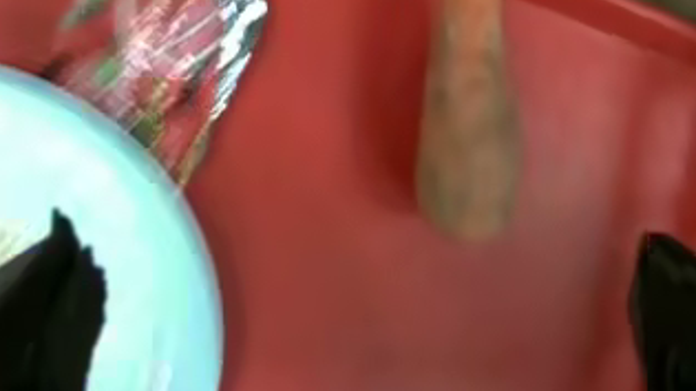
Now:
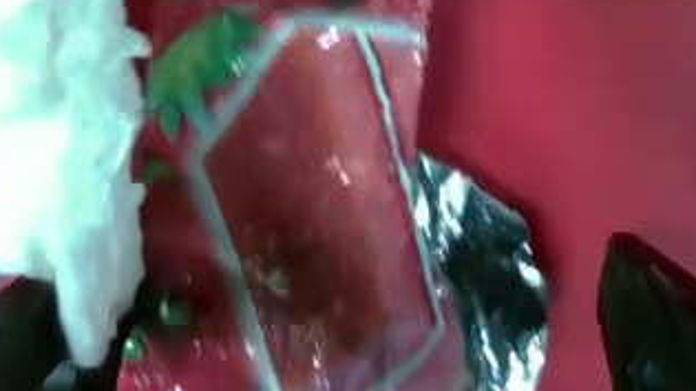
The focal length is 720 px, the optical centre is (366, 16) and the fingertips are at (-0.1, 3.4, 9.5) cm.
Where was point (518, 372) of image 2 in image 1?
[239, 55]
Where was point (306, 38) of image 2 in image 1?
out of view
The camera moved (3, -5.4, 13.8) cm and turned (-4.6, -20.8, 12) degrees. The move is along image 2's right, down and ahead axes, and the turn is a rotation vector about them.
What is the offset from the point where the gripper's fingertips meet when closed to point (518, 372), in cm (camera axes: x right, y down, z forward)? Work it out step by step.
In image 1: (239, 55)
Lens distortion: small
Corrected for the turn = (239, 55) rotated by (4.6, 20.8, -12) degrees = (506, -5)
Shift in y = -5 - 372 = -377 px
Pixels from centre = -5 - 16 = -21 px
Depth = (focal length · move down - pixels from centre · move ahead) / shift = (720 · (-5.4) - (-21) · 13.8) / (-377) = (-3888 - (-289.8)) / (-377) = -3598.2 / (-377) = 9.5 cm
Right of the camera = (x - centre x) · depth / focal length = (518 - 366) · 9.5 / 720 = 2.0 cm
Down from the camera = (y - centre y) · depth / focal length = (372 - 16) · 9.5 / 720 = 4.7 cm
Offset = (right, down, depth) - fingertips = (2.0, 4.7, 9.5) - (-0.1, 3.4, 9.5) = (2.1, 1.3, 0.0) cm
Would closing now pinch that exact spot? maybe
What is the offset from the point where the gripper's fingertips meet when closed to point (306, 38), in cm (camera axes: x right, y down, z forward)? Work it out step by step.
In image 1: out of view, so can't triangulate
Depth by eye ≈ 8.6 cm
Right of the camera = (x - centre x) · depth / focal length = (306 - 366) · 8.6 / 720 = -0.7 cm
Down from the camera = (y - centre y) · depth / focal length = (38 - 16) · 8.6 / 720 = 0.3 cm
Offset = (right, down, depth) - fingertips = (-0.7, 0.3, 8.6) - (-0.1, 3.4, 9.5) = (-0.6, -3.1, -0.9) cm
Would closing now pinch that exact spot? no
